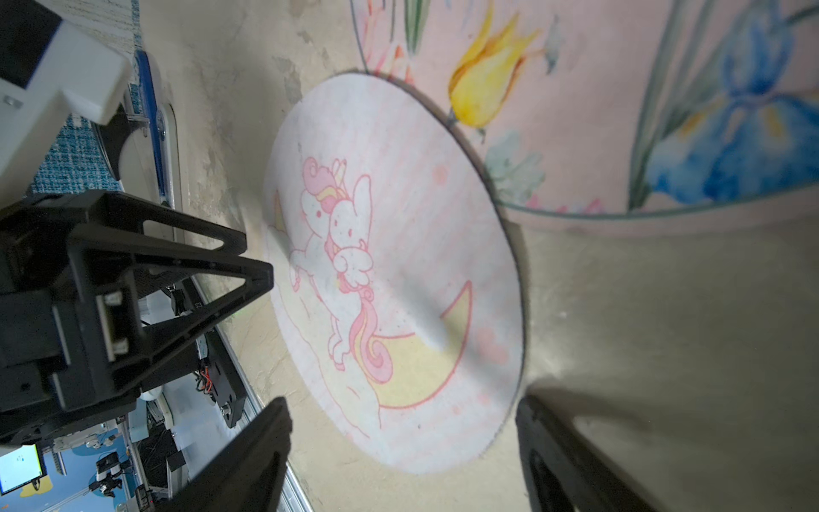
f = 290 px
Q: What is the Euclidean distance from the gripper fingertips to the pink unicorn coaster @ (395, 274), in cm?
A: 5.4 centimeters
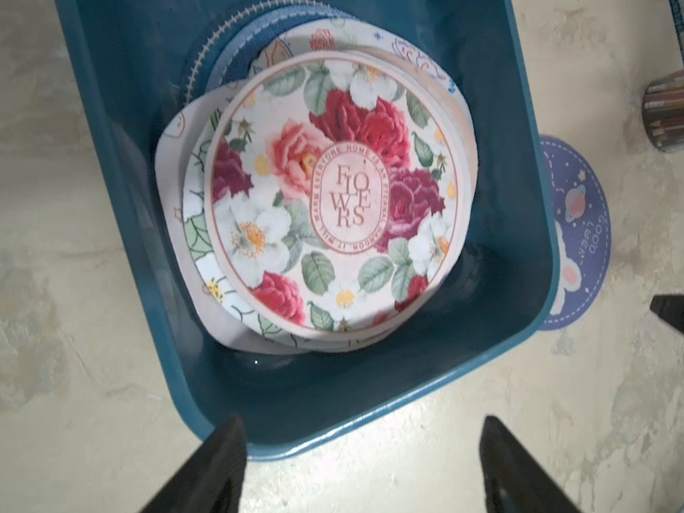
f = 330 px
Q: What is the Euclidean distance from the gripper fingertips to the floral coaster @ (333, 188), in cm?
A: 15.2 centimeters
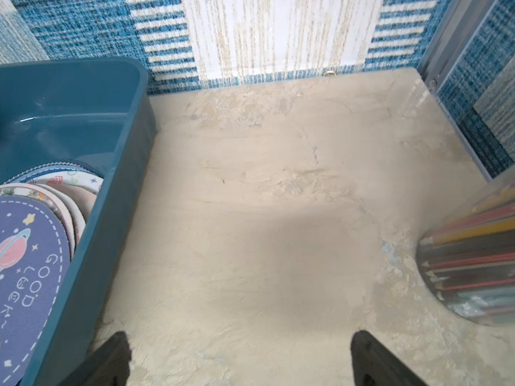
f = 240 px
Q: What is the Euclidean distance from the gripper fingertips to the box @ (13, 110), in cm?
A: 43.9 centimeters
